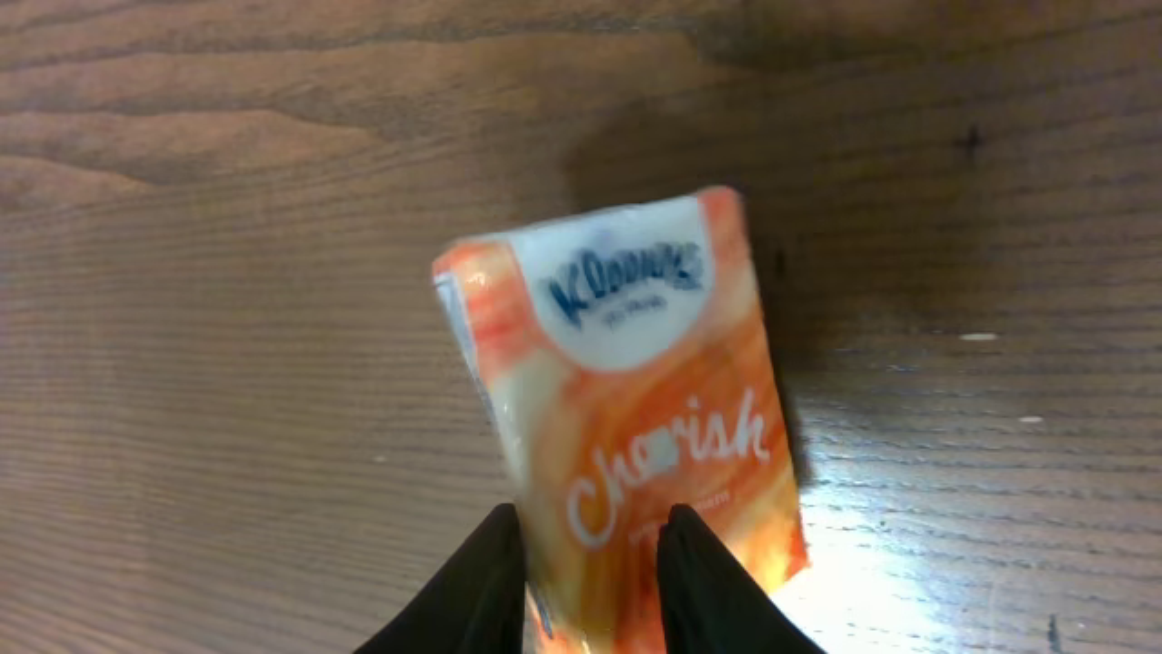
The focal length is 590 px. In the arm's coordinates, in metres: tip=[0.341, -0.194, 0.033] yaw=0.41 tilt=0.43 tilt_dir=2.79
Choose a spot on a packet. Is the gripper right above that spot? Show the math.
Packet: at (603, 307)
Going straight down, the gripper lands at: (579, 536)
Error right in the image ~ 0.003 m
Error up in the image ~ 0.037 m
Image right, in the arm's axes = (cos(yaw), sin(yaw)) = (cos(0.41), sin(0.41)) = (0.917, 0.399)
Image up, in the arm's axes = (-sin(yaw), cos(yaw)) = (-0.399, 0.917)
Move = error right * image right + error up * image up = 0.003 * (0.917, 0.399) + 0.037 * (-0.399, 0.917) = (-0.012, 0.035) m
Target = tip + move = (0.341, -0.194) + (-0.012, 0.035) = (0.329, -0.159) m
Length of the move = sqrt((-0.012)**2 + 0.035**2) = 0.037 m
Lined up (within 0.02 m)? 0.037 >= 0.02, so no
